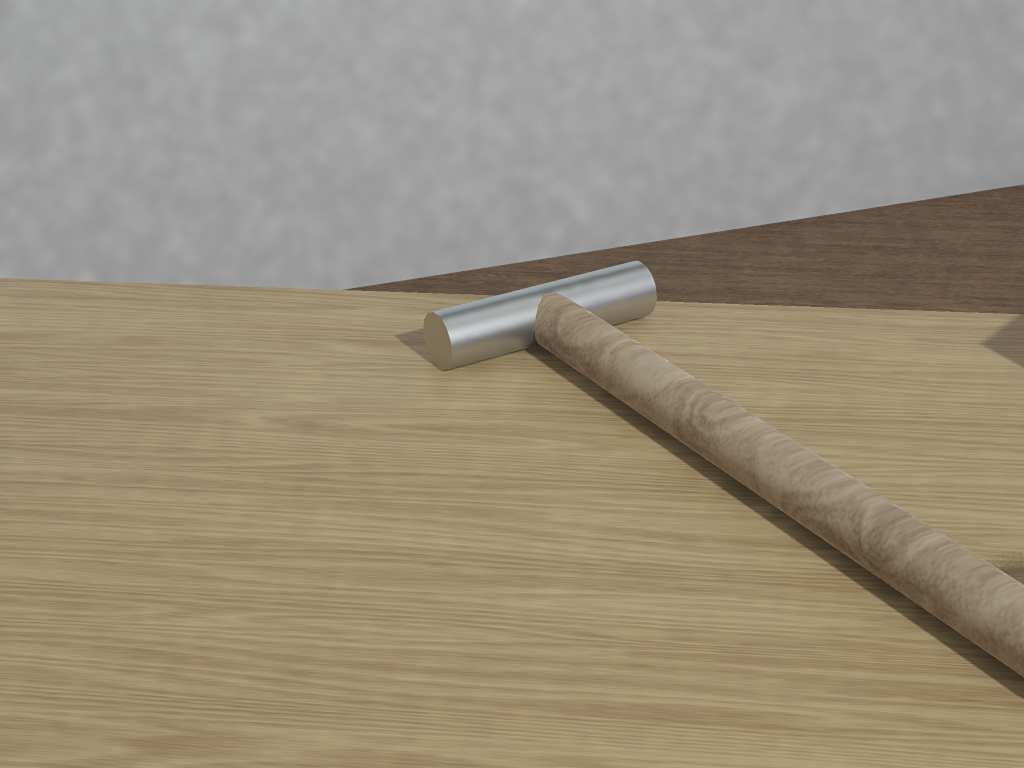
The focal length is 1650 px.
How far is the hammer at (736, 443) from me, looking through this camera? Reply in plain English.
The camera is 0.634 meters from the hammer at (736, 443).

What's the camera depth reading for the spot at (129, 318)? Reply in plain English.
Around 0.795 meters.

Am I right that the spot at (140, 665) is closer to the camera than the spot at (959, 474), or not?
yes

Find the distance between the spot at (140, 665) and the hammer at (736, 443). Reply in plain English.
roughly 0.237 meters

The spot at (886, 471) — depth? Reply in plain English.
Roughly 0.655 meters from the viewpoint.

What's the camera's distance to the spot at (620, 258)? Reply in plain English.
Around 3.193 meters.

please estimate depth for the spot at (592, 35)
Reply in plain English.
Around 3.035 meters.

